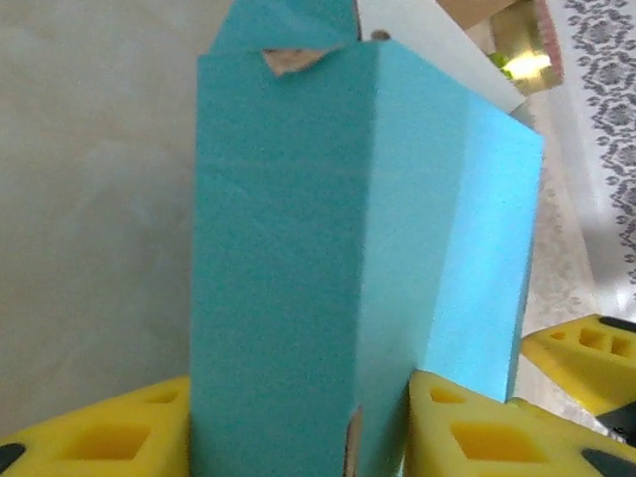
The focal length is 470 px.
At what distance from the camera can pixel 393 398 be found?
3.19 inches

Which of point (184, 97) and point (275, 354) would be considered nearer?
point (275, 354)

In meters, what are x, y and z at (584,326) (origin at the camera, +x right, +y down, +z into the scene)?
(0.131, 0.043, 0.237)

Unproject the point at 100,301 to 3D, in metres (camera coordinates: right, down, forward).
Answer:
(-0.050, 0.015, 0.107)

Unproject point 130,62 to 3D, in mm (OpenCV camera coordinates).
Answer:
(-50, -47, 123)

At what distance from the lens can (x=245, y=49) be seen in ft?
0.211

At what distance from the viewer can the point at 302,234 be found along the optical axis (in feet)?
0.211

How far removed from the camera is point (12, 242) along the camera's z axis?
0.093 metres

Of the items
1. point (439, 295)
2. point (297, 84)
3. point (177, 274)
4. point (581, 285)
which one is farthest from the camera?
point (581, 285)

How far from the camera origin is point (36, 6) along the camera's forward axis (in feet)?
0.343

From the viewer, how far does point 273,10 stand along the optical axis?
0.063 meters

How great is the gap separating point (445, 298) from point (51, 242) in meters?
0.087

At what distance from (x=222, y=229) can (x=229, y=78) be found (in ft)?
0.071

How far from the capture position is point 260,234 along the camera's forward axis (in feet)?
0.218

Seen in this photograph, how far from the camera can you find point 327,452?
68 mm

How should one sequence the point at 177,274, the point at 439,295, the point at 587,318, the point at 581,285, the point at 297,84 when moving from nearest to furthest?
the point at 297,84 → the point at 439,295 → the point at 177,274 → the point at 587,318 → the point at 581,285

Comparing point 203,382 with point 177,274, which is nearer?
point 203,382

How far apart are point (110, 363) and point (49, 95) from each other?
0.207ft

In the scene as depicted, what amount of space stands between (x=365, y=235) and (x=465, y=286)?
6.4cm

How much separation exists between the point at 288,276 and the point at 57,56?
85 millimetres

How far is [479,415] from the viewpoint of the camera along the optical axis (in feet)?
0.245

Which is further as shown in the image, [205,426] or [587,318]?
[587,318]
